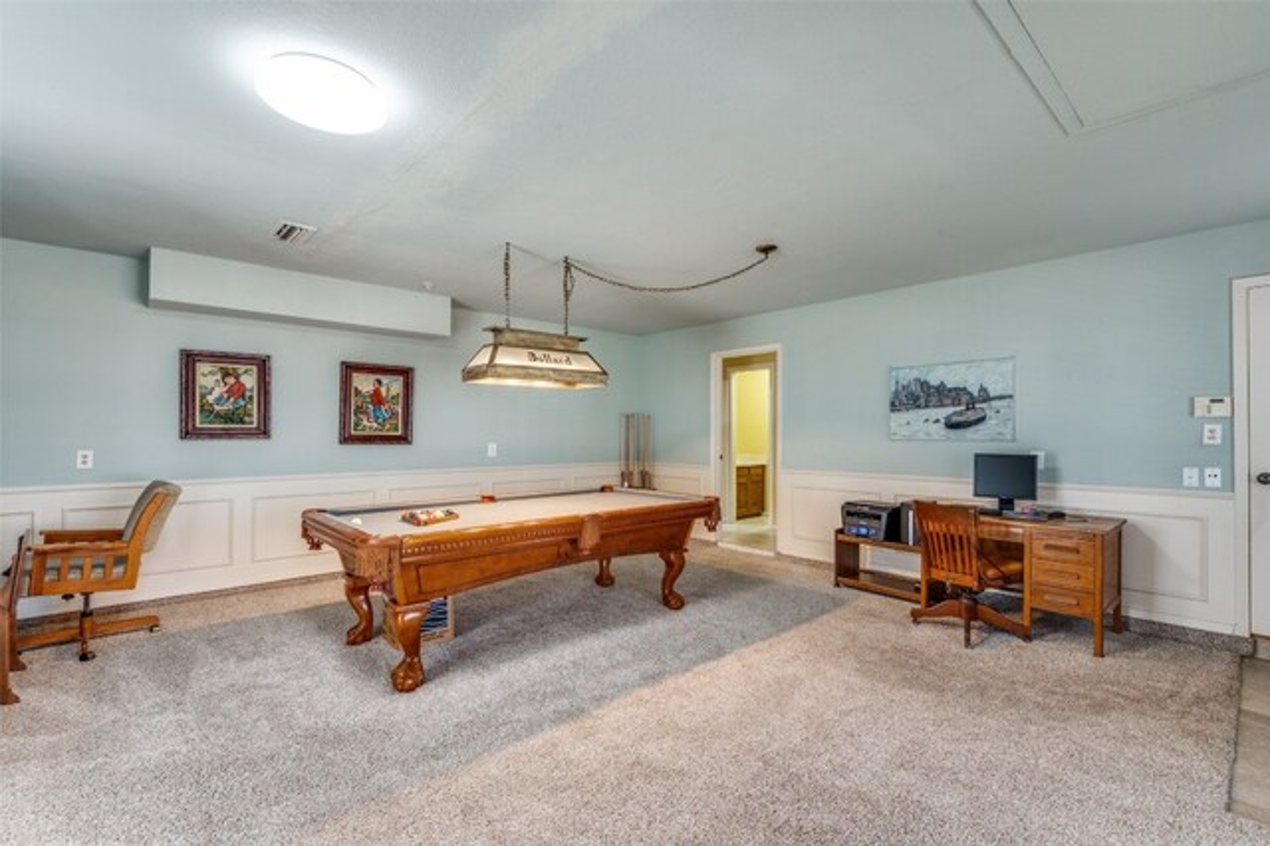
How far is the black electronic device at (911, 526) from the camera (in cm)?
431.6
